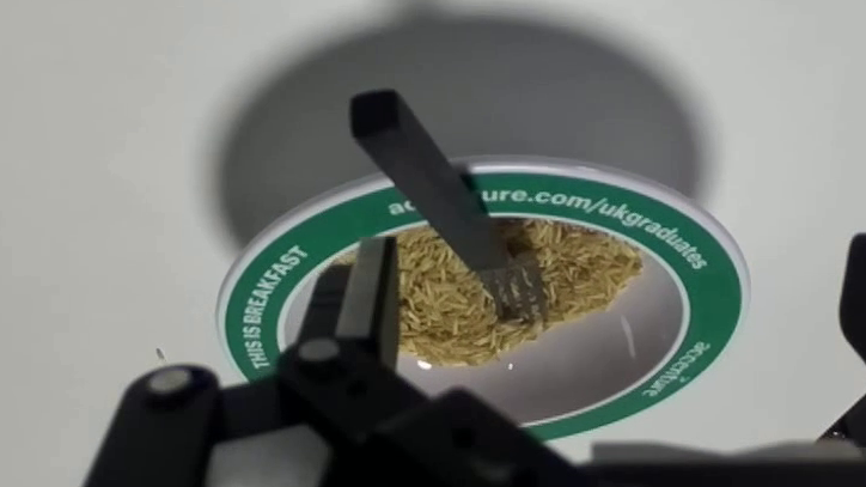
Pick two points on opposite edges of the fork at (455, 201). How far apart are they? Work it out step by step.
Physical size: about 1.3 cm
Edges: (428, 223), (474, 187)
Size in the image = sqrt((474 - 428)^2 + (223 - 187)^2) = 58 px
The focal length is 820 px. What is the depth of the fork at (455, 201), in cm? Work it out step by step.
Depth = focal length * physical size / size in the image = 820 * 1.3 / 58 = 18.4 cm
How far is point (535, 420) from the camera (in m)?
0.311
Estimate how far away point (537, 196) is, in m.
0.211
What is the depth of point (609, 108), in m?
0.254
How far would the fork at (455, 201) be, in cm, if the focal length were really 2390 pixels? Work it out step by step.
Depth = focal length * physical size / size in the image = 2390 * 1.3 / 58 = 53.6 cm
